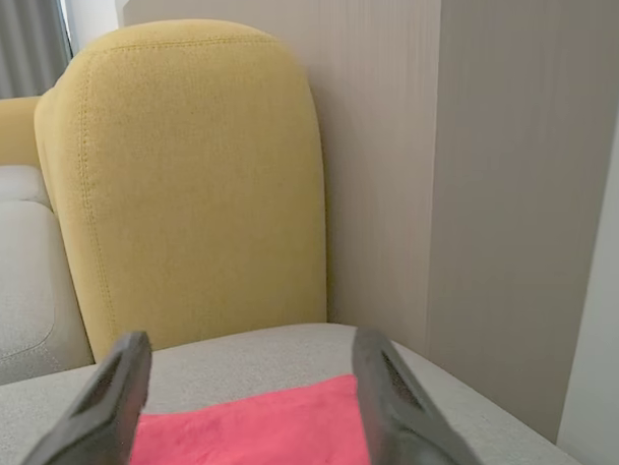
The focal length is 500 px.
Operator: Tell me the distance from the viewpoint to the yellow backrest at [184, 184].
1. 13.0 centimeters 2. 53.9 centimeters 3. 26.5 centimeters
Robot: 2
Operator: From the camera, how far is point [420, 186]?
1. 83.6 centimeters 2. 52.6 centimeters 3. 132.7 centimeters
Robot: 2
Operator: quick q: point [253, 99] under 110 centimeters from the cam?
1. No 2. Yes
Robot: 2
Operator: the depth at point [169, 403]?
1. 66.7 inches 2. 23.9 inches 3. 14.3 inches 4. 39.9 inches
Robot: 3
